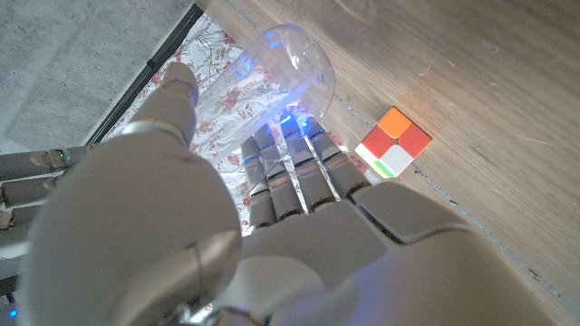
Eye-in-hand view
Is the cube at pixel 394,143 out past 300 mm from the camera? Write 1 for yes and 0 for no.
0
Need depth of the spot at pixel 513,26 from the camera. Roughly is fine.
89 mm
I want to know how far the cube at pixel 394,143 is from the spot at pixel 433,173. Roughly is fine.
94 mm
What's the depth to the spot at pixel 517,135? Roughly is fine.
127 mm
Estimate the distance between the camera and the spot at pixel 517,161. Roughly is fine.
143 mm
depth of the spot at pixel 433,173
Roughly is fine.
258 mm
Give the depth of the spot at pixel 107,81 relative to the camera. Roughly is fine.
754 mm
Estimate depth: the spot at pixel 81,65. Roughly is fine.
673 mm
